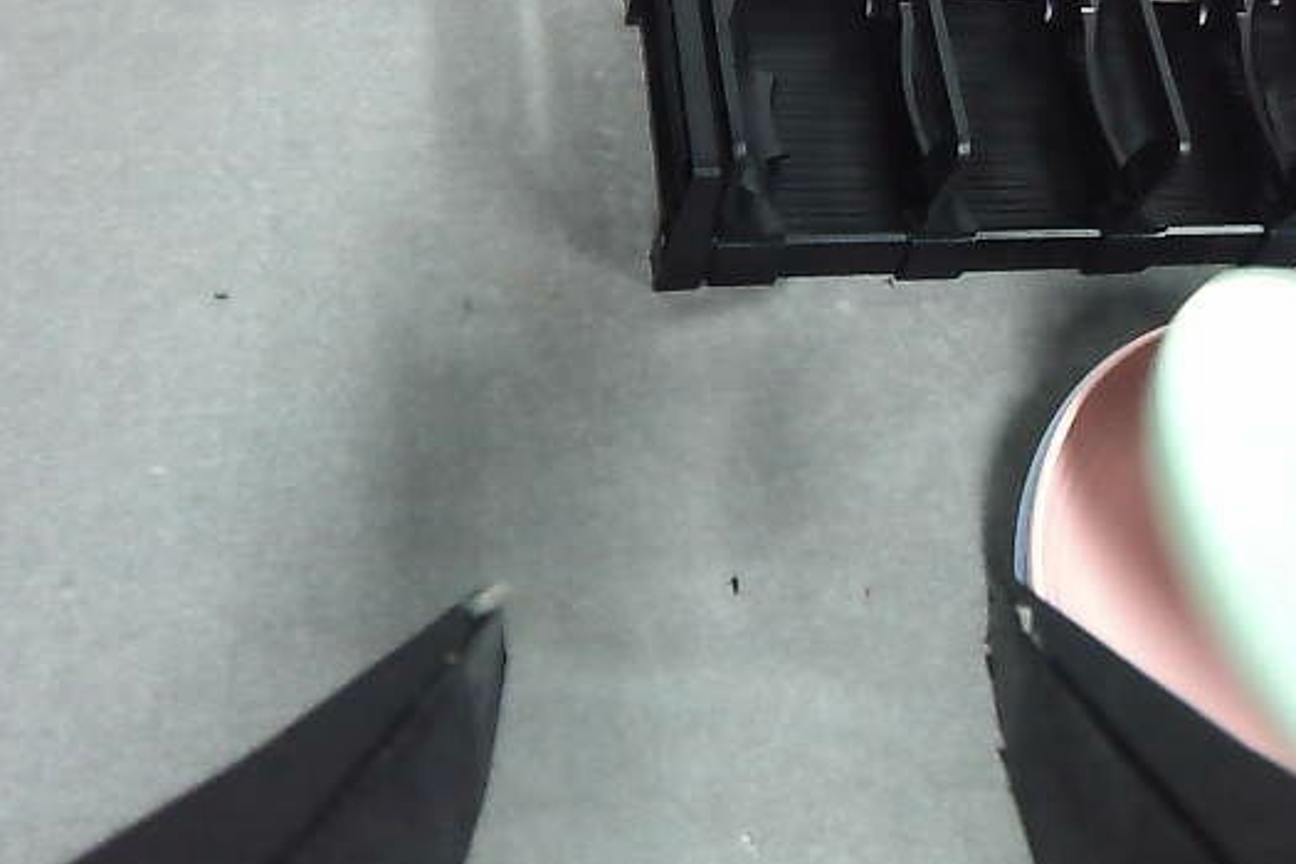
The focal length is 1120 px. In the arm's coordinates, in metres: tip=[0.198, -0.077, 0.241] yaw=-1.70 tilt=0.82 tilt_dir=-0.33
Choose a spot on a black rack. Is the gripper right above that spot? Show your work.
Black rack: pixel (897, 124)
Spot straight below the gripper: (597, 778)
Offset right in the image ≈ 0.095 m
Offset up in the image ≈ 0.220 m
Image right, in the arm's axes = (cos(yaw), sin(yaw)) = (cos(-1.70), sin(-1.70)) = (-0.129, -0.992)
Image up, in the arm's axes = (-sin(yaw), cos(yaw)) = (0.992, -0.129)
Move = offset right * image right + offset up * image up = 0.095 * (-0.129, -0.992) + 0.220 * (0.992, -0.129) = (0.206, -0.123) m
Goal = tip + move = (0.198, -0.077) + (0.206, -0.123) = (0.404, -0.200) m
Length of the move = sqrt(0.206^2 + (-0.123)^2) = 0.240 m
Lined up (within 0.02 m)? 0.240 >= 0.02, so no
